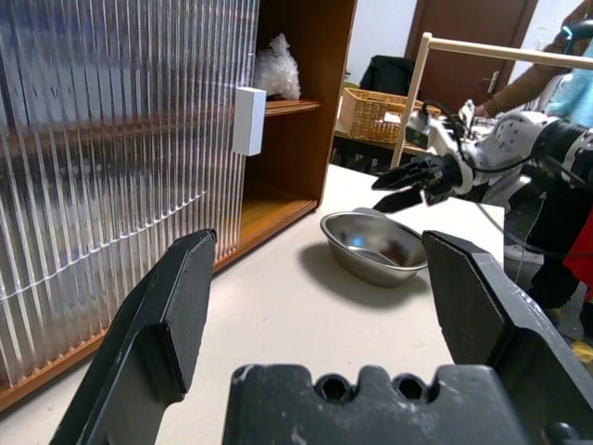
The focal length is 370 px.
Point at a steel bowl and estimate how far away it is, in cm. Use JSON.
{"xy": [382, 250], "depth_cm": 47.1}
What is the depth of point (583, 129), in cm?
40.9
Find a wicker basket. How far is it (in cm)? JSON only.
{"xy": [367, 111], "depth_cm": 123.8}
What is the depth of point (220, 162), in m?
0.344
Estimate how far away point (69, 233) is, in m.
0.231
